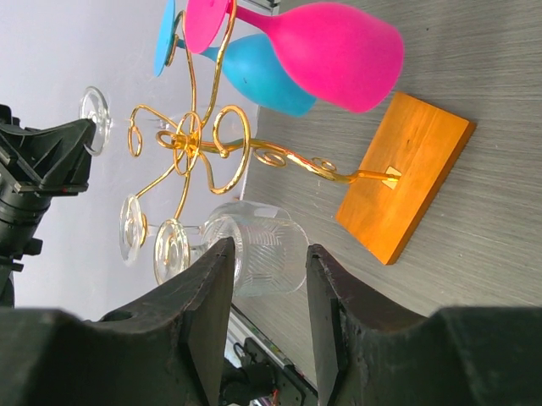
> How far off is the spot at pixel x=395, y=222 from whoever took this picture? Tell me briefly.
The estimated depth of the spot at pixel x=395, y=222 from the camera is 49.0 centimeters.
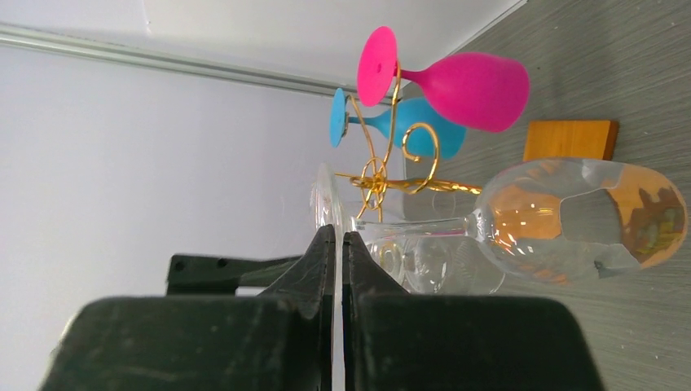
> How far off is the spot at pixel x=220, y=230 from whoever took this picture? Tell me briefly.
The estimated depth of the spot at pixel x=220, y=230 from the camera is 77.8 centimeters.
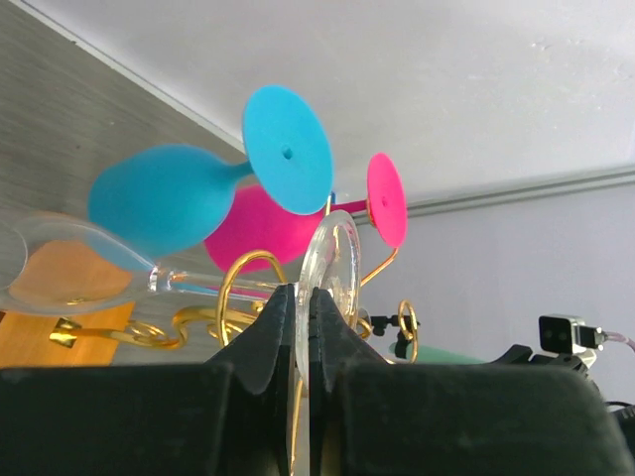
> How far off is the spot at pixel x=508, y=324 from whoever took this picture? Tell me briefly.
The estimated depth of the spot at pixel x=508, y=324 from the camera is 88.9 centimeters.
